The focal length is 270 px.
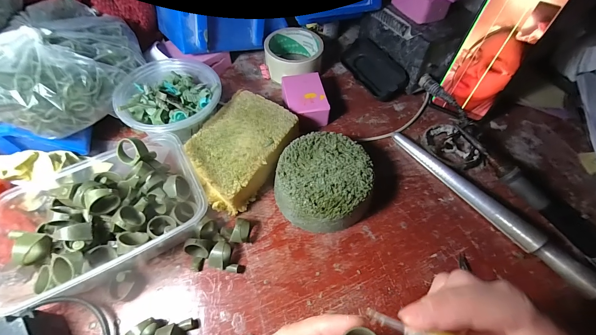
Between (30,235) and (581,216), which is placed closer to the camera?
(30,235)

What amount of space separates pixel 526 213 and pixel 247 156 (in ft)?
1.041

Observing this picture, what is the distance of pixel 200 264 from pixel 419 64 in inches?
13.84

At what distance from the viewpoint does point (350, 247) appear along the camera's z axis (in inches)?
11.11

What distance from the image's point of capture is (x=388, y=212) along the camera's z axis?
302 millimetres

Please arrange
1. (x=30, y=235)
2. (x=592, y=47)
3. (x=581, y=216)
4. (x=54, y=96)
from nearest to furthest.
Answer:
1. (x=30, y=235)
2. (x=54, y=96)
3. (x=581, y=216)
4. (x=592, y=47)

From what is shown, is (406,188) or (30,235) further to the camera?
(406,188)

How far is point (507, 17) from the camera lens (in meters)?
0.300

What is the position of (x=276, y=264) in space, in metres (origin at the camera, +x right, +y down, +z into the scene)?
(-0.022, 0.098, 0.273)

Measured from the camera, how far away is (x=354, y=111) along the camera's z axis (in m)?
0.387

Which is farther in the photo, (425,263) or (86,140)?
(86,140)

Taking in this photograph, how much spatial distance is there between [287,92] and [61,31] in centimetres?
25.1

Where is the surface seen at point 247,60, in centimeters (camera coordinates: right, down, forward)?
(-8.2, -17.4, 44.3)

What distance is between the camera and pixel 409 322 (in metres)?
0.121

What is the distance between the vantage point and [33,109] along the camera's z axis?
0.253 m

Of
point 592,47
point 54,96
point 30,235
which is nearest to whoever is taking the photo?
point 30,235

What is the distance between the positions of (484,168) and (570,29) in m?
0.241

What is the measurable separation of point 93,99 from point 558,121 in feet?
1.932

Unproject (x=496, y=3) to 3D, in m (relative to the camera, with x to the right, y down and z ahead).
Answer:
(0.218, -0.181, 0.299)

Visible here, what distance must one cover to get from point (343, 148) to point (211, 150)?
5.69 inches

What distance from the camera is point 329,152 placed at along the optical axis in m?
0.293

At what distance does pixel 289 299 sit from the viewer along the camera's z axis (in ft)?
0.843

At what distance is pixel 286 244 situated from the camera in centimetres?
28.3
